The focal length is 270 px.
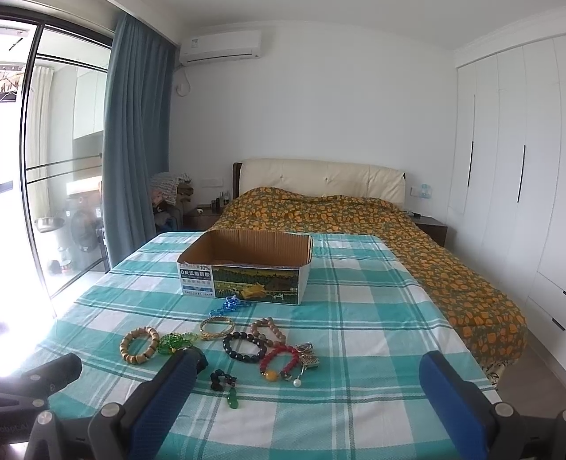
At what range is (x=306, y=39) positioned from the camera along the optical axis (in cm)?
239.3

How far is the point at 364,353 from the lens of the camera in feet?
1.306

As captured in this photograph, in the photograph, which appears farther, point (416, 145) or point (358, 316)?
point (416, 145)

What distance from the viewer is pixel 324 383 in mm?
338

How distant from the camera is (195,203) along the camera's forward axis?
2922mm

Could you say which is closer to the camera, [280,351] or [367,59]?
[280,351]

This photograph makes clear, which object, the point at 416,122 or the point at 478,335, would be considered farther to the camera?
the point at 416,122

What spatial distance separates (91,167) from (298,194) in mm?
1899

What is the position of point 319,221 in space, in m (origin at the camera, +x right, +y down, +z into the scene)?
(0.300, -0.070, 2.259)

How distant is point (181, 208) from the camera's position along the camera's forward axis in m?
2.666

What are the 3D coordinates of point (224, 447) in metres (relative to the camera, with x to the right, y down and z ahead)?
(-0.075, 0.244, 0.233)

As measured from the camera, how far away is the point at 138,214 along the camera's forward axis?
1993mm

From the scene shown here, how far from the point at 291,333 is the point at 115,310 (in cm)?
39.8

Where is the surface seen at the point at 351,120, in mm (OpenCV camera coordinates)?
(678, -1149, 2600)

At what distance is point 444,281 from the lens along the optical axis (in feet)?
3.988

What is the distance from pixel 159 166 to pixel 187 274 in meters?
2.594

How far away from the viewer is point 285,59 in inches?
97.20

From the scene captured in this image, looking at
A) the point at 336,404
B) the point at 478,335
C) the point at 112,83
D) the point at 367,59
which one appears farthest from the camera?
the point at 367,59

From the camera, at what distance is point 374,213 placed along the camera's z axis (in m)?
2.391

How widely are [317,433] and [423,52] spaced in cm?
345.2

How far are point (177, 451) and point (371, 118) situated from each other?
2.943m

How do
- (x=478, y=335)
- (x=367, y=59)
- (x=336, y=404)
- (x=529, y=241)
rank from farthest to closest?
(x=367, y=59), (x=529, y=241), (x=478, y=335), (x=336, y=404)

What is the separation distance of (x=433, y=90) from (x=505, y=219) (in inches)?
64.72
